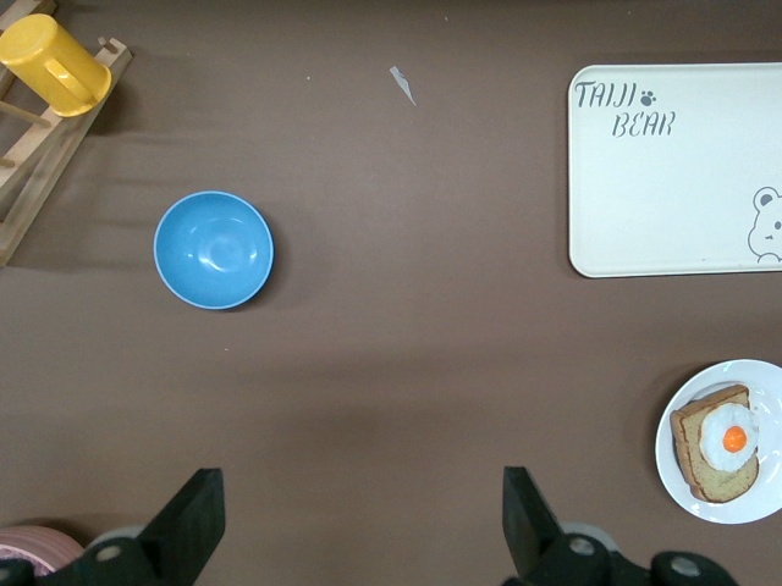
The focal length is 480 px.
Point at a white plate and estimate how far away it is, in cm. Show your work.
Pixel: (761, 377)
Opposite edges: (718, 364), (718, 521)
Span in the image = 521 - 364 = 157 px
Actual span ≈ 21.5 cm
Depth = focal length · actual span / span in the image = 480 · 21.5 / 157 = 65.7 cm
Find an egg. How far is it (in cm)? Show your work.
Pixel: (728, 427)
Opposite edges: (729, 403), (729, 470)
Span in the image = 470 - 403 = 67 px
Actual span ≈ 9.0 cm
Depth = focal length · actual span / span in the image = 480 · 9.0 / 67 = 64.5 cm
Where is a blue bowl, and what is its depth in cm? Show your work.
Pixel: (213, 238)
Opposite edges: (154, 250), (273, 250)
Span in the image = 273 - 154 = 119 px
Actual span ≈ 13.4 cm
Depth = focal length · actual span / span in the image = 480 · 13.4 / 119 = 54.1 cm
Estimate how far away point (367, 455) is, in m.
0.62
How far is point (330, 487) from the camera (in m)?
0.62
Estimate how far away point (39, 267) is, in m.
0.58
